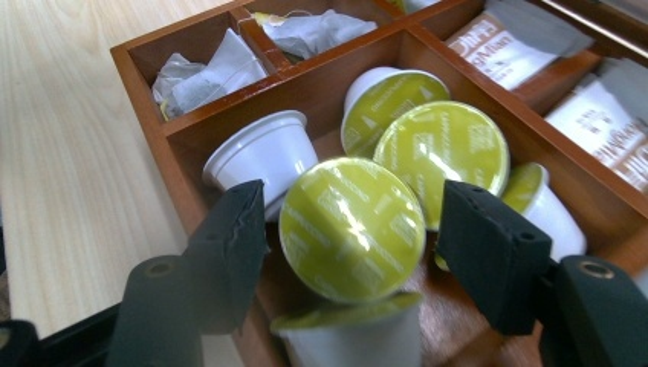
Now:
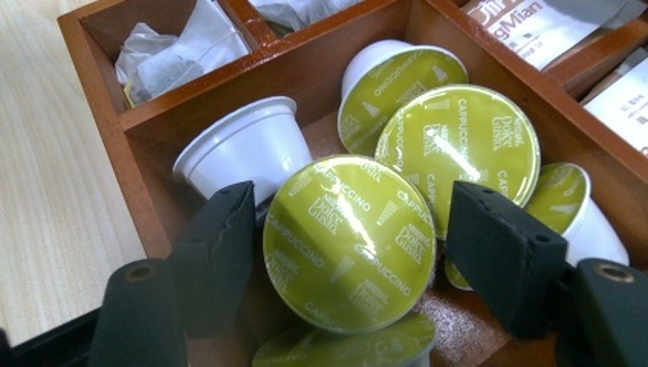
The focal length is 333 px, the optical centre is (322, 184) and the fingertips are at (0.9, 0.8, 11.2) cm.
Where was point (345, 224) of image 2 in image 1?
[348, 211]
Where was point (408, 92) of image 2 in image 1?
[400, 108]
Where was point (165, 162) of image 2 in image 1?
[196, 165]
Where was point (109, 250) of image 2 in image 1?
[138, 246]
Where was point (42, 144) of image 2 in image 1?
[81, 157]
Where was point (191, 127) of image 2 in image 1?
[219, 135]
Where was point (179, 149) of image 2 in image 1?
[209, 153]
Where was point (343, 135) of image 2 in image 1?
[345, 144]
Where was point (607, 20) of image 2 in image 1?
[563, 51]
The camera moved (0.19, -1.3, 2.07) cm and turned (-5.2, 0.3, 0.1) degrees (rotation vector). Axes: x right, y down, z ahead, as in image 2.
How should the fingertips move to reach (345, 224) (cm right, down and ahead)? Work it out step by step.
Same point in image 1: (348, 211)
Lens distortion: small
With the camera's turn undone = (348, 211) rotated by (5.2, -0.3, -0.1) degrees = (346, 181)
Shift in y = 181 - 224 = -43 px
Pixels from centre = 181 - 184 = -3 px
Depth = (focal length * move down - pixels from centre * move ahead) / shift = (333 * (-1.3) - (-3) * 2.07) / (-43) = (-432.9 - (-6.21)) / (-43) = -426.69 / (-43) = 9.9 cm
Right of the camera = (x - centre x) * depth / focal length = (345 - 322) * 9.9 / 333 = 0.7 cm
Down from the camera = (y - centre y) * depth / focal length = (224 - 184) * 9.9 / 333 = 1.2 cm
From the fingertips = (right, down, depth) - fingertips = (0.7, 1.2, 9.9) - (0.9, 0.8, 11.2) = (-0.2, 0.4, -1.3) cm
Between the fingers? yes
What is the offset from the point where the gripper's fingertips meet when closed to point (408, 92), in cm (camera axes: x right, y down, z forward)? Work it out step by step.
Same point in image 1: (400, 108)
Lens distortion: small
With the camera's turn undone = (400, 108) rotated by (5.2, -0.3, -0.1) degrees = (400, 75)
Shift in y = 75 - 92 = -17 px
Pixels from centre = 75 - 184 = -109 px
Depth = (focal length * move down - pixels from centre * move ahead) / shift = (333 * (-1.3) - (-109) * 2.07) / (-17) = (-432.9 - (-225.63)) / (-17) = -207.27 / (-17) = 12.2 cm
Right of the camera = (x - centre x) * depth / focal length = (408 - 322) * 12.2 / 333 = 3.2 cm
Down from the camera = (y - centre y) * depth / focal length = (92 - 184) * 12.2 / 333 = -3.4 cm
From the fingertips = (right, down, depth) - fingertips = (3.2, -3.4, 12.2) - (0.9, 0.8, 11.2) = (2.3, -4.2, 1.0) cm
Between the fingers? no
